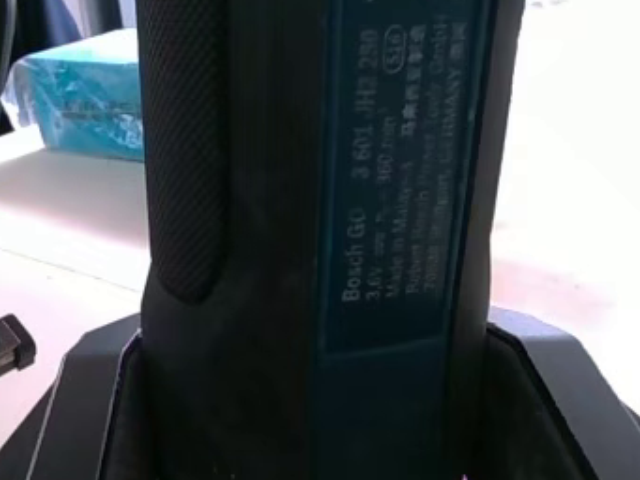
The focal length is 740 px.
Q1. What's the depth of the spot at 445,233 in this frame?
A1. I'd estimate 2.7 inches.

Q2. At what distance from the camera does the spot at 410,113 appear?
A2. I'd say 2.5 inches.

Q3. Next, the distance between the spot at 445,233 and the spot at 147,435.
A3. About 1.6 inches apart.

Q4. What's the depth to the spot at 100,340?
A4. I'd estimate 3.2 inches.

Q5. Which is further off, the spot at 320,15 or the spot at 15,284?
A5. The spot at 15,284 is further away.

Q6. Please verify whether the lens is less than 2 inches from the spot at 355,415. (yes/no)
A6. no

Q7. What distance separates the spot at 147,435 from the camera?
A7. Estimated at 3.2 inches.

